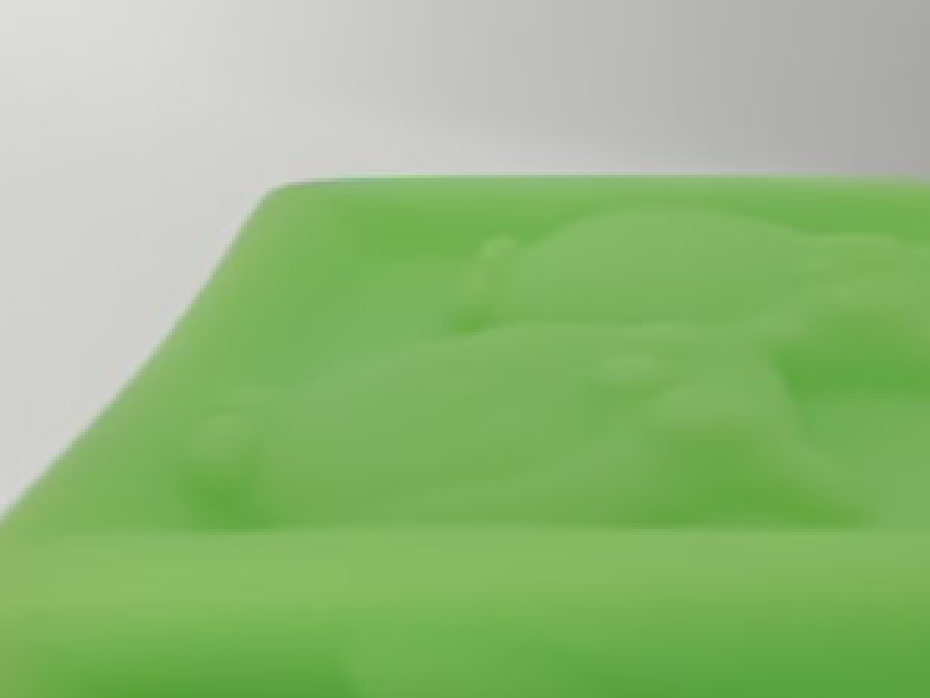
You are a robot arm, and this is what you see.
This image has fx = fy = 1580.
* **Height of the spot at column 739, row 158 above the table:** 0.0 centimetres
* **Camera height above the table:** 23.5 centimetres
